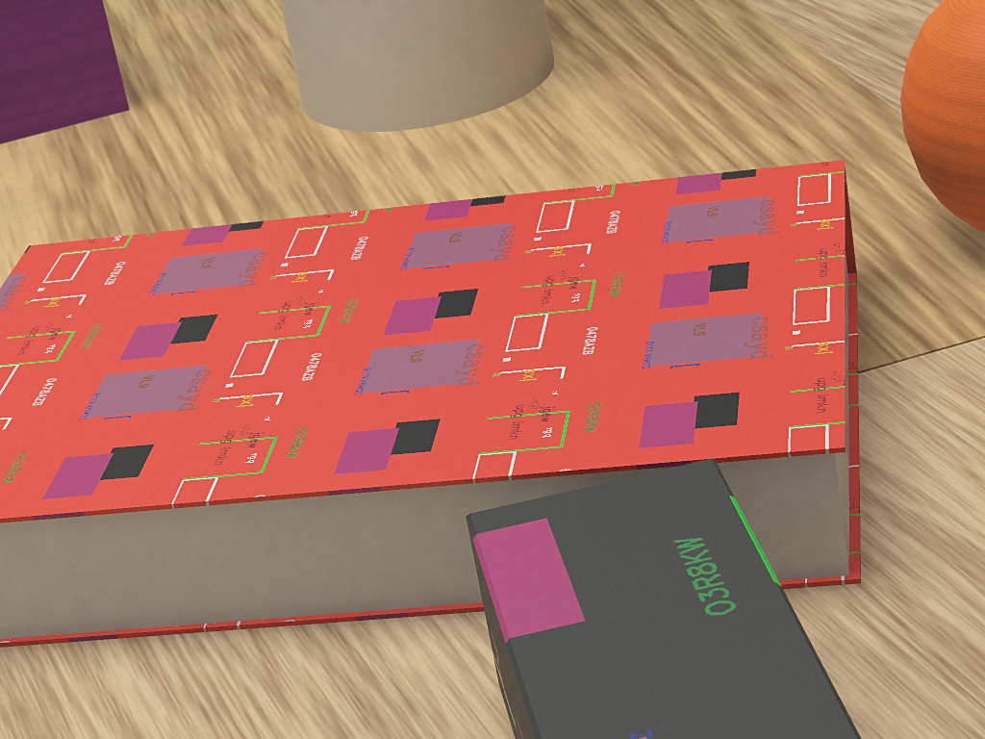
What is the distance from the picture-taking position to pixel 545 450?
0.47m

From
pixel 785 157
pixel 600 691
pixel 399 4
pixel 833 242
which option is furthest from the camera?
pixel 399 4

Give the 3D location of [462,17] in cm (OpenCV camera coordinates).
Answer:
(-0.8, -9.8, 69.8)

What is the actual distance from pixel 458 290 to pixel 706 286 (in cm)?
5.5

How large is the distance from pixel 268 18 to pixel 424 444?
0.38 m

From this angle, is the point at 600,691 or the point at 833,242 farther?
the point at 833,242

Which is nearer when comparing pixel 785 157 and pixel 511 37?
pixel 785 157

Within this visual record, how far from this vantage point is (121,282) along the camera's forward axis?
0.57 meters

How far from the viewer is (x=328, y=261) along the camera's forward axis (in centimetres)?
56.2

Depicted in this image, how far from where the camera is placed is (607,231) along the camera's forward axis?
0.55 meters

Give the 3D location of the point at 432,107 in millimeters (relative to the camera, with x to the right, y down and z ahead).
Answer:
(-17, -74, 707)

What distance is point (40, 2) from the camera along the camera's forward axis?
0.74 metres

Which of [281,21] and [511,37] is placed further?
[281,21]

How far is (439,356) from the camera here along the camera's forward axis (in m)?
0.51

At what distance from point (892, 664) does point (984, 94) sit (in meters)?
0.16

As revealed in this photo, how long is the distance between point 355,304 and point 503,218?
47 millimetres

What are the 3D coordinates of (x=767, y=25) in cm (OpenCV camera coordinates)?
(8.1, -10.1, 73.8)

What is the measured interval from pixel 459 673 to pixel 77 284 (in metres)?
0.17

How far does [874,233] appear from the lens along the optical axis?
0.60 metres

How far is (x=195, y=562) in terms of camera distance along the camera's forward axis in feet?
1.57

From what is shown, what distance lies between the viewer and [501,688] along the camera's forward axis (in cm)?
44.4

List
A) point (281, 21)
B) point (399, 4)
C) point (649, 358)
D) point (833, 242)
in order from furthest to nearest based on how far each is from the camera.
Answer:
point (281, 21)
point (399, 4)
point (833, 242)
point (649, 358)

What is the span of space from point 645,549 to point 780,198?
158 mm
